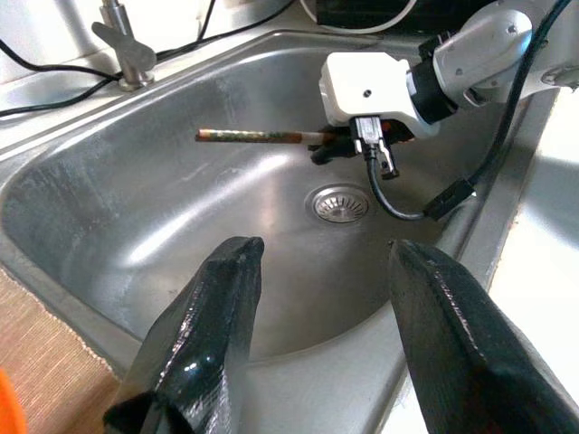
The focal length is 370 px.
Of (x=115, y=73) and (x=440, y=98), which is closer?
(x=440, y=98)

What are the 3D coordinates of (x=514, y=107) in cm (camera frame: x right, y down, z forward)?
(15.0, -8.0, 24.1)

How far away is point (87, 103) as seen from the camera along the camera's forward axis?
16.62 inches

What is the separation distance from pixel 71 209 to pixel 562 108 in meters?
0.478

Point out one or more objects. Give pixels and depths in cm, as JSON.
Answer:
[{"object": "thin stick", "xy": [261, 136], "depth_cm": 29.7}]

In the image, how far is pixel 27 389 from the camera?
16.2 centimetres

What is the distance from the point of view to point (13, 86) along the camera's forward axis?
39.6cm

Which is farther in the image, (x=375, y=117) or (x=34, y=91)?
(x=34, y=91)

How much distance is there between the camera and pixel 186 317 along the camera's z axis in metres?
0.065

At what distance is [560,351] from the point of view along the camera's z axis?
0.163 metres

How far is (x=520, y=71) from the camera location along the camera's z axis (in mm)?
222

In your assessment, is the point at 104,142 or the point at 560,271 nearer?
the point at 560,271

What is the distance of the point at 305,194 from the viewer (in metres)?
0.554

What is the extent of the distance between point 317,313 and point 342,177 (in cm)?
25.1

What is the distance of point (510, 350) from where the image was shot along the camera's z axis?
0.059 metres

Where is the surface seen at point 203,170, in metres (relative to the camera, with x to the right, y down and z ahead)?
(-0.126, -0.077, 0.518)

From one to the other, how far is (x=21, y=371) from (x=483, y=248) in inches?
9.53

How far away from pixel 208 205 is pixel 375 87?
332mm
